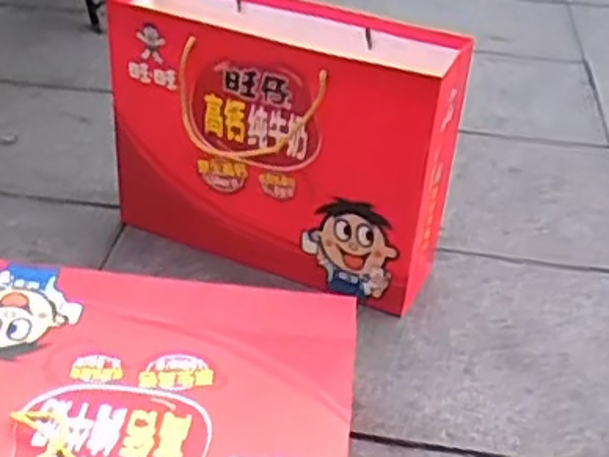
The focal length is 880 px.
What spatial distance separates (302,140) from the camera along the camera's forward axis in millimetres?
846

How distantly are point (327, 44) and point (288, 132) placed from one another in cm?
12.3

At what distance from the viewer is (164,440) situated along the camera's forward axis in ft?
2.085

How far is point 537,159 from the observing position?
3.844ft

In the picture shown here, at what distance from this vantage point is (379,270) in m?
0.890

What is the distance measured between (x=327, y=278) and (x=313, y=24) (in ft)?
0.860

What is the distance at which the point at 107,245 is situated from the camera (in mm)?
981

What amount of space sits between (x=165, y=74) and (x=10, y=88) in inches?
19.74

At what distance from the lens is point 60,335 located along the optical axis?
714 mm

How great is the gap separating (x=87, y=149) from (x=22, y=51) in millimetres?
404

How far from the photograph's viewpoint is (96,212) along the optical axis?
1.027 m

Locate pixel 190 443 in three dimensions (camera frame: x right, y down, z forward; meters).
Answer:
(-0.084, 0.158, 0.636)

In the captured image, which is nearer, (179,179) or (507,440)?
(507,440)

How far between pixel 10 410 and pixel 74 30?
0.924 meters

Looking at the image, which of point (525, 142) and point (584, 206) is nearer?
point (584, 206)

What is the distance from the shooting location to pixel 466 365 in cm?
85.4

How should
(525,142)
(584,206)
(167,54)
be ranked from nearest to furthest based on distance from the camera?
(167,54) < (584,206) < (525,142)

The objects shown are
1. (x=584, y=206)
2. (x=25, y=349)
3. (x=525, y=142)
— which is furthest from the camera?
(x=525, y=142)

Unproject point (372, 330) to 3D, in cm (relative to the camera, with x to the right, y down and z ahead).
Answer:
(6.9, 10.4, 88.7)

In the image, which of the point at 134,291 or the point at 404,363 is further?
the point at 404,363

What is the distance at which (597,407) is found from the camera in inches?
32.42

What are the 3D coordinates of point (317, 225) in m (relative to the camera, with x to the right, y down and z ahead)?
(0.013, -0.003, 0.896)

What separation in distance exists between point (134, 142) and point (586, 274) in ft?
1.707
